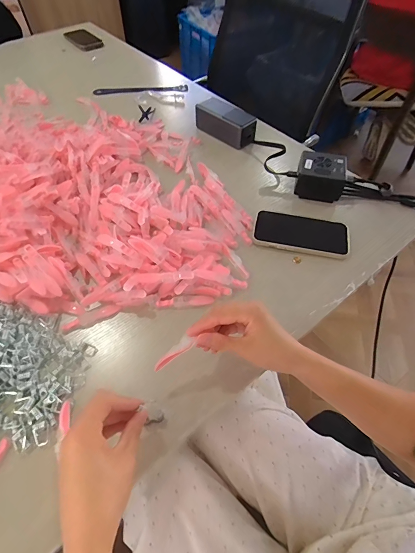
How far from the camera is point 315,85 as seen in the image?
4.963 ft

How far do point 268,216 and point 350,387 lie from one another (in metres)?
0.288

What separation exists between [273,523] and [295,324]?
0.873 feet

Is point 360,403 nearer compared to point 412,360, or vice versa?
point 360,403

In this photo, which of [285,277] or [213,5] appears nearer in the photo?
[285,277]

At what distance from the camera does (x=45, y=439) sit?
35.2 cm

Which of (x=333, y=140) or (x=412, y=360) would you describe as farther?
(x=333, y=140)

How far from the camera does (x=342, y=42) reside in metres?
0.817

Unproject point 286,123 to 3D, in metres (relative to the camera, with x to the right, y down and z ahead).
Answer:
(0.422, -0.819, 1.784)

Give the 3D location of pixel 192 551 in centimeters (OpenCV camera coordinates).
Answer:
(-1.7, 29.5, 35.7)

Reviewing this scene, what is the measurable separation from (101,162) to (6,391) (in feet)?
1.231

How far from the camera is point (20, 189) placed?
0.506 metres

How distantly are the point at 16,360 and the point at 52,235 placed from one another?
196 millimetres

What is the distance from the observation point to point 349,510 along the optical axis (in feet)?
1.390

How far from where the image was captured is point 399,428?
0.363 metres

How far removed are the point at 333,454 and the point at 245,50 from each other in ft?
6.335

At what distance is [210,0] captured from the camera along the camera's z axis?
83.37 inches

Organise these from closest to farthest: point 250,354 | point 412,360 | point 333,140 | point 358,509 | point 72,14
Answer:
point 250,354, point 358,509, point 412,360, point 333,140, point 72,14

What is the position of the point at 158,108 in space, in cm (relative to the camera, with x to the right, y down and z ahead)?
(-11.3, -39.1, 77.6)

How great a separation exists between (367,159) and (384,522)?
1.837 metres

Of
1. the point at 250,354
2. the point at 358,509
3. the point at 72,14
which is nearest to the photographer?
the point at 250,354

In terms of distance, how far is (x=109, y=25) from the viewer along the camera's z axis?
2.098 m

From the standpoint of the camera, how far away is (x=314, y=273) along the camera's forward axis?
19.46 inches
